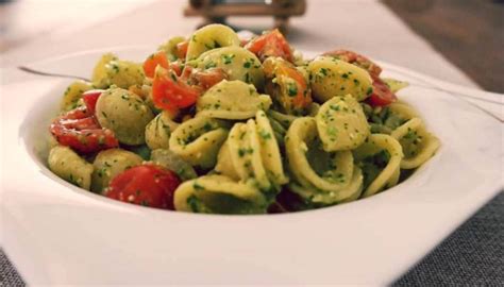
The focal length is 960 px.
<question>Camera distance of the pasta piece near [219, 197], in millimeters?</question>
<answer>353</answer>
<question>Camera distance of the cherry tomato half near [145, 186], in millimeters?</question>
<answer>353</answer>
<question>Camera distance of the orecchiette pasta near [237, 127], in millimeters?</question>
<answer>358</answer>
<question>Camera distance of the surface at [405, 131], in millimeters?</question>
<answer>408</answer>
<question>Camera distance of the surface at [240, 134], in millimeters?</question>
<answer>356</answer>
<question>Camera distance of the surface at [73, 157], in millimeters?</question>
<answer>383</answer>
